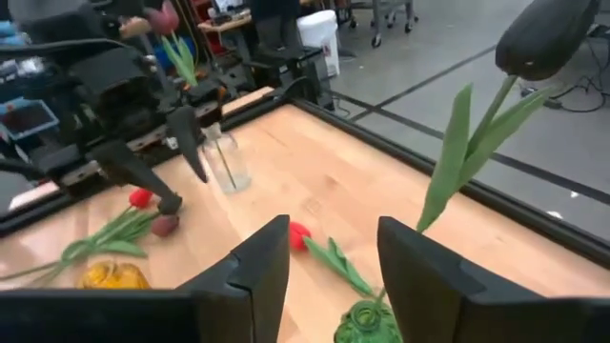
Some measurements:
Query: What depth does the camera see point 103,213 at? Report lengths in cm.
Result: 62.0cm
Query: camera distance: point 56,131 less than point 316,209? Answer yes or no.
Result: no
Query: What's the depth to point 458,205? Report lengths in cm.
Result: 43.6cm
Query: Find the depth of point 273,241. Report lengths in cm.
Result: 8.1cm
